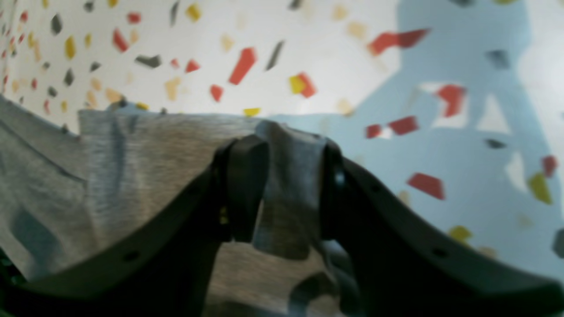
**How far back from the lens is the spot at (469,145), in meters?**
Around 0.099 meters.

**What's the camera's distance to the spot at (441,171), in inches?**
It's 4.1 inches away.

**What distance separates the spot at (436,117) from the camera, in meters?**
Somewhere near 0.101 meters.

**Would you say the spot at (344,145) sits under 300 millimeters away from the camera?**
yes

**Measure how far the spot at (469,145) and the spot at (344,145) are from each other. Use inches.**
Roughly 2.0 inches in a straight line.

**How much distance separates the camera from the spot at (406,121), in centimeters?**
About 10.5 centimeters from the camera.

